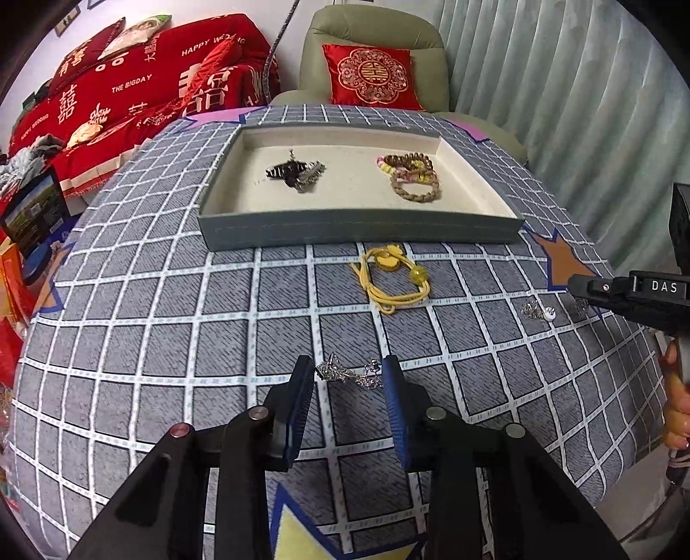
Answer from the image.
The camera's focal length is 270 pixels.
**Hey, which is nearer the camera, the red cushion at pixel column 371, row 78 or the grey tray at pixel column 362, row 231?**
the grey tray

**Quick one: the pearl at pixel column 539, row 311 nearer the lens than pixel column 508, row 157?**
yes

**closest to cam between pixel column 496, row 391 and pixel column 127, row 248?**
pixel column 496, row 391

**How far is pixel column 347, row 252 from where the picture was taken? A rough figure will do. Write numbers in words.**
twenty centimetres

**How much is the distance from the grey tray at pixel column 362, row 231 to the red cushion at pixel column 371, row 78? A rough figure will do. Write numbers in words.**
one hundred eight centimetres

